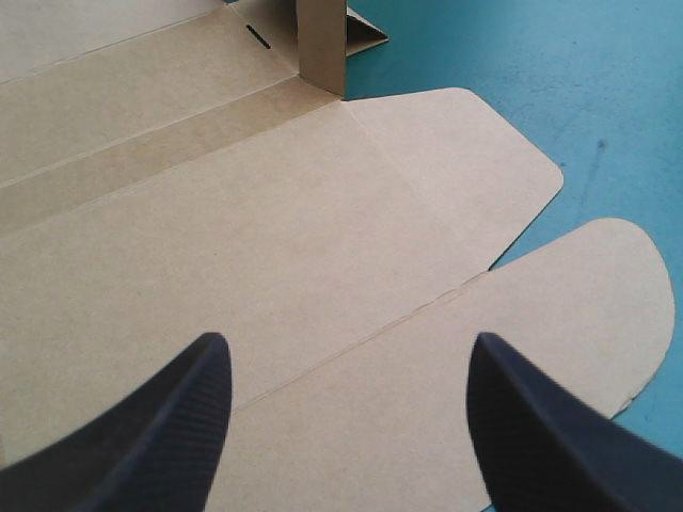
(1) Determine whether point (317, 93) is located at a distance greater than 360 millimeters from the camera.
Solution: Yes.
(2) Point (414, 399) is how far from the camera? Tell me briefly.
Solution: It's about 274 millimeters away.
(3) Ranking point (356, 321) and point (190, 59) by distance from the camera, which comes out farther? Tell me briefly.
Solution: Point (190, 59) lies farther out.
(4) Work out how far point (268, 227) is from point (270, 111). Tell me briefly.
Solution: It's about 136 millimeters.
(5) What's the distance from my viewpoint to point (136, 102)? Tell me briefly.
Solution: Looks like 474 millimeters.
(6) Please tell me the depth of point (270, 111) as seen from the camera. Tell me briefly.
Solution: That's 452 millimeters.
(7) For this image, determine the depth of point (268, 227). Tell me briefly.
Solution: It's roughly 362 millimeters from the lens.
